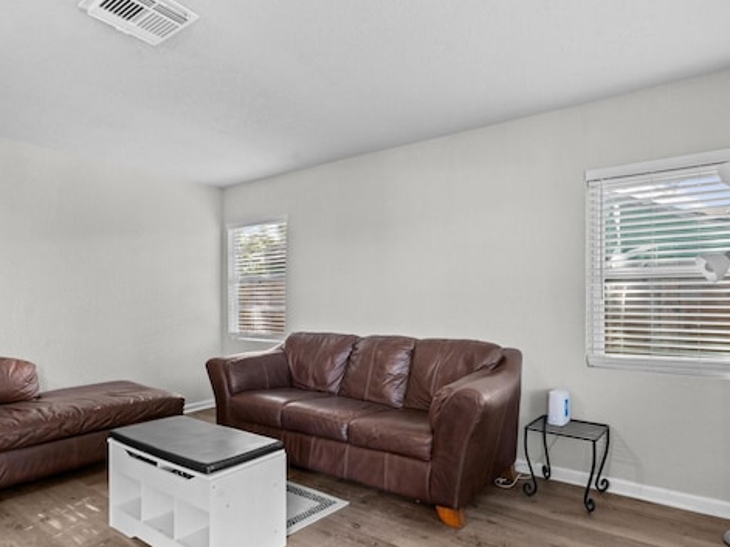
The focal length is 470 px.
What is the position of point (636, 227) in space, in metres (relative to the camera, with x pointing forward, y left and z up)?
(2.88, -1.69, 0.29)

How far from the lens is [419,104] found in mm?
3203

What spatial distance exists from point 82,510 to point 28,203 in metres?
2.68

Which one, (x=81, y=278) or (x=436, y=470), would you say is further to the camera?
(x=81, y=278)

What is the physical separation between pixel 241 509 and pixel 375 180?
2.92 m

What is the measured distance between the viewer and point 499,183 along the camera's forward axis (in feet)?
11.3

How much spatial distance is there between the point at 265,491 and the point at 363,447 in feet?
2.44

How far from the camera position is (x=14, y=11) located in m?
2.25

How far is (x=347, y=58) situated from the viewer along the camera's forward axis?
103 inches

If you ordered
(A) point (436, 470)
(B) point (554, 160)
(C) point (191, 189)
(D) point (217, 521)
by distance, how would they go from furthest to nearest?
1. (C) point (191, 189)
2. (B) point (554, 160)
3. (A) point (436, 470)
4. (D) point (217, 521)

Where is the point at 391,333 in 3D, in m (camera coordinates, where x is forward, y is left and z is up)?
(4.01, -0.23, -0.52)

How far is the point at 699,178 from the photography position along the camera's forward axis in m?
2.69

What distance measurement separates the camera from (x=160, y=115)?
11.4 ft

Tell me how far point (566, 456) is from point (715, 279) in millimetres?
1443

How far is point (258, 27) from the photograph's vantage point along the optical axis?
7.65 feet

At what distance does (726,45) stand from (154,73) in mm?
3087

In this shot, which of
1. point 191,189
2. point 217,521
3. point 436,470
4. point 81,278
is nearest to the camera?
point 217,521

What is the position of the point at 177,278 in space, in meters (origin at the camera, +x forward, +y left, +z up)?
(5.13, 1.99, -0.06)

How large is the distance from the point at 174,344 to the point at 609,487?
13.8 ft

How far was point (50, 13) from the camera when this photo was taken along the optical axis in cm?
225

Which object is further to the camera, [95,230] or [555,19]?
[95,230]

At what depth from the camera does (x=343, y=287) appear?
14.4 feet

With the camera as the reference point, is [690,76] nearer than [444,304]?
Yes
